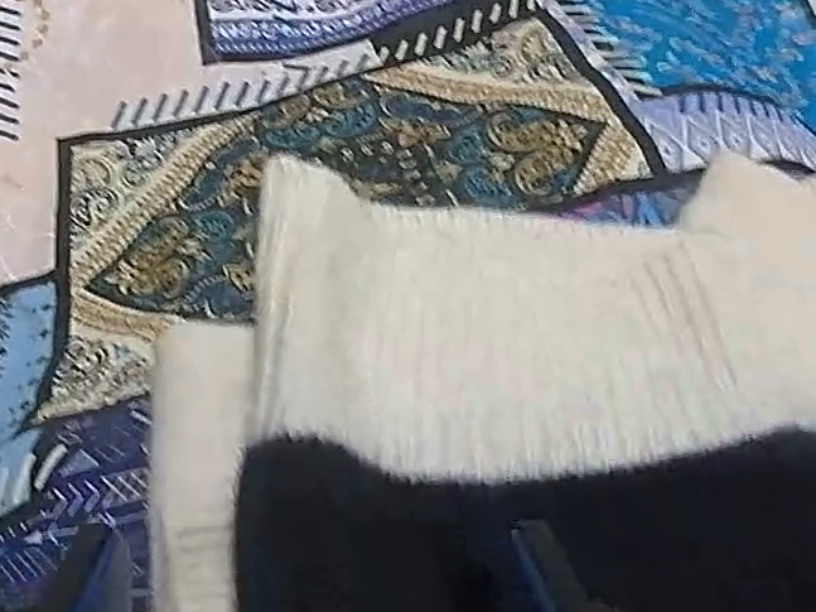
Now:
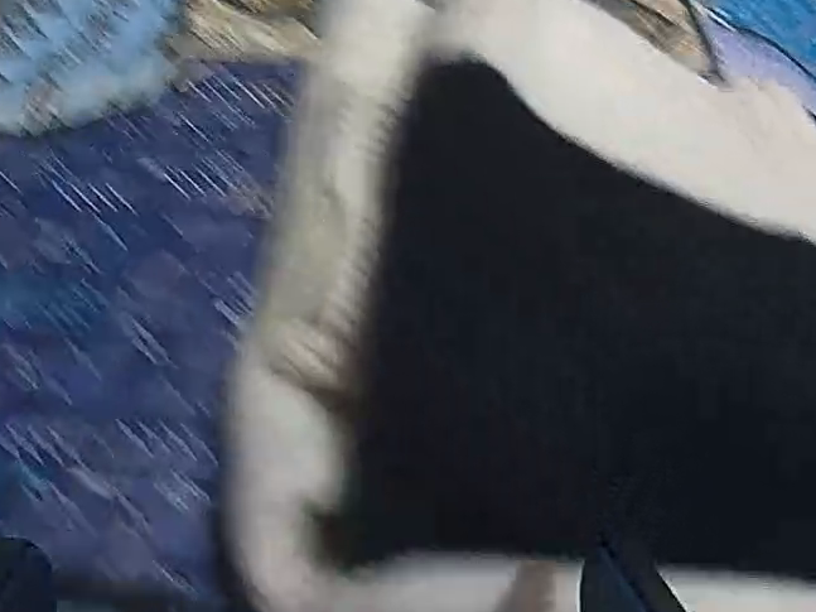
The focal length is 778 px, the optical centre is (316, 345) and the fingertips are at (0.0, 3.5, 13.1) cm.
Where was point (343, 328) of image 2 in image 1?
out of view
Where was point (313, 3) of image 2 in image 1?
[179, 268]
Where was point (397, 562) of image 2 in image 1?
out of view
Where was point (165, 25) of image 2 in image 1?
[44, 346]
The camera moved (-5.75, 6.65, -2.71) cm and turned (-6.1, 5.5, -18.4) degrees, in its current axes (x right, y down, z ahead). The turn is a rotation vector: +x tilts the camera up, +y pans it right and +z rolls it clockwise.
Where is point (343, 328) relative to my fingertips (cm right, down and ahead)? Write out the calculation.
Match in image 1: out of view, so can't triangulate
Depth by eye ≈ 15.4 cm
Right of the camera = (x - centre x) × depth / focal length = (343 - 316) × 15.4 / 778 = 0.5 cm
Down from the camera = (y - centre y) × depth / focal length = (328 - 345) × 15.4 / 778 = -0.3 cm
Offset = (right, down, depth) - fingertips = (0.5, -0.3, 15.4) - (0.0, 3.5, 13.1) = (0.5, -3.8, 2.3) cm
Is that point where the fingertips would close? no
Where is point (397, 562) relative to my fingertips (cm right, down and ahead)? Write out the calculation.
Match in image 1: out of view, so can't triangulate
Depth by eye ≈ 13.8 cm
Right of the camera ≈ 1.5 cm
Down from the camera ≈ 4.0 cm
Offset = (right, down, depth) - fingertips = (1.5, 4.0, 13.8) - (0.0, 3.5, 13.1) = (1.5, 0.5, 0.7) cm
Is that point where the fingertips would close? maybe
